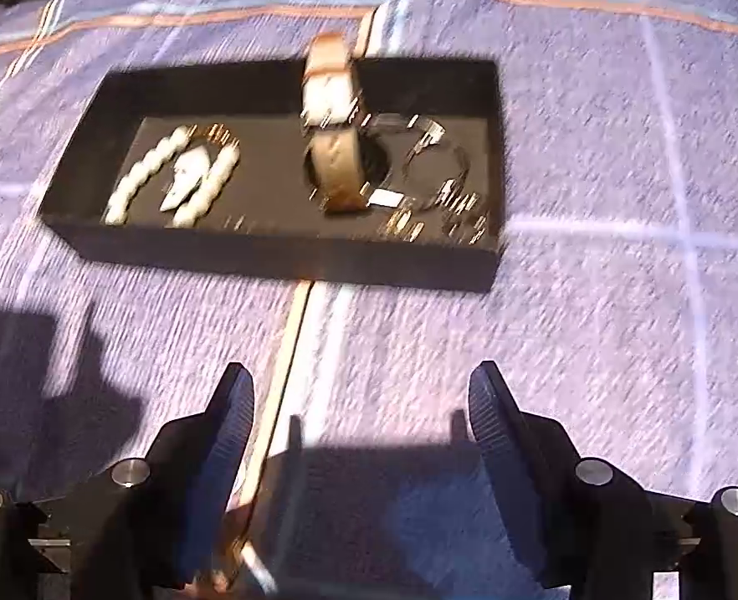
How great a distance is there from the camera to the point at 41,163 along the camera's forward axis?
10.19 inches

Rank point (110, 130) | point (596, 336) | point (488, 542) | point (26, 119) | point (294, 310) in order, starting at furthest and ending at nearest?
point (26, 119)
point (110, 130)
point (294, 310)
point (596, 336)
point (488, 542)

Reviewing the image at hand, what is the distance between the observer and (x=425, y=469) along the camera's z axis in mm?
179

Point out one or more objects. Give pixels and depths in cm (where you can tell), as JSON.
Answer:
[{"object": "shallow black rectangular tray", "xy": [277, 256], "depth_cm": 19.4}, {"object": "white beaded bracelet", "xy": [172, 185]}, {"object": "lilac checked cloth", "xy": [653, 168], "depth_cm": 21.0}, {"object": "tan-strapped wristwatch", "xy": [335, 143], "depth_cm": 18.7}]

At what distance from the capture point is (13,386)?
20.5 cm

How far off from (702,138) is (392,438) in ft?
0.679

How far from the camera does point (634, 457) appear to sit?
0.166 metres

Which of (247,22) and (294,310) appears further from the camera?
(247,22)

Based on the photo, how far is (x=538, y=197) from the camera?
21.4cm

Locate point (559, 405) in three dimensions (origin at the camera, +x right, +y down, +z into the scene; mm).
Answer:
(70, 40, 179)

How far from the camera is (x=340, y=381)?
19.7cm

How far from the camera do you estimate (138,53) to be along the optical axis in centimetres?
29.1

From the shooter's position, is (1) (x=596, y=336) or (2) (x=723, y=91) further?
(2) (x=723, y=91)

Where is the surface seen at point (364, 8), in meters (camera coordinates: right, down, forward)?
(-0.002, -0.177, 0.278)

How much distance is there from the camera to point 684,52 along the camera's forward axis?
0.230 m

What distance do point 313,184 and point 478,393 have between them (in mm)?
144

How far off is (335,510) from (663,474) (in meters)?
0.121
